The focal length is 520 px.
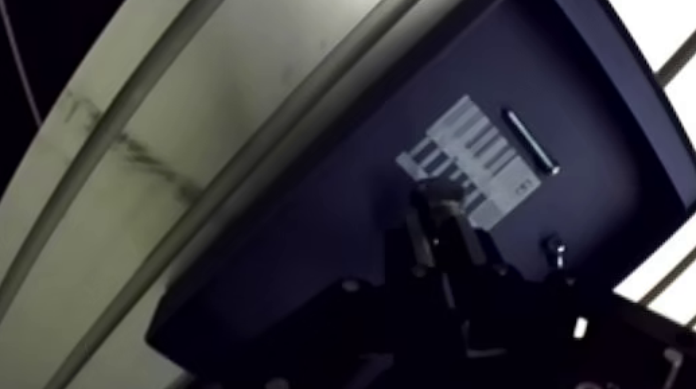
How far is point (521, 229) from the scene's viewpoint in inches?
7.94

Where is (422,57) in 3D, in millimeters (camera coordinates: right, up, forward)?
(24, 44, 162)

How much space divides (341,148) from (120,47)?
9.0 centimetres

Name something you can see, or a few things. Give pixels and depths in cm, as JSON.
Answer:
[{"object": "tray", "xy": [315, 230], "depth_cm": 19.7}, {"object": "bolt", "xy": [532, 144], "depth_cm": 18.4}, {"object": "label", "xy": [470, 150], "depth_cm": 18.6}]

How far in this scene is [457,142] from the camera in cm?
18.4

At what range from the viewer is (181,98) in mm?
180

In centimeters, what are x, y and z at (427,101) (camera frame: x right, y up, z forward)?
(2.8, 3.2, 17.8)

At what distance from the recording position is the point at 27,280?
0.685 feet

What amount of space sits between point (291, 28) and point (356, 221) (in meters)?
0.075

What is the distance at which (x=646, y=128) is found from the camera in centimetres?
16.4

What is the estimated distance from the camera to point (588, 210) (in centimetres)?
19.9

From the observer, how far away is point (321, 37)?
17.4 cm

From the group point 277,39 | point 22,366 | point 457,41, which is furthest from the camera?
point 22,366

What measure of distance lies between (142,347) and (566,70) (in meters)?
0.224

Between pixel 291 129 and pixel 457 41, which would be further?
pixel 291 129

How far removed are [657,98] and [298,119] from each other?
0.133 metres

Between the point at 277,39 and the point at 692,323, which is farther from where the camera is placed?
the point at 692,323

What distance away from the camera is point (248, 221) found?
18.4 centimetres
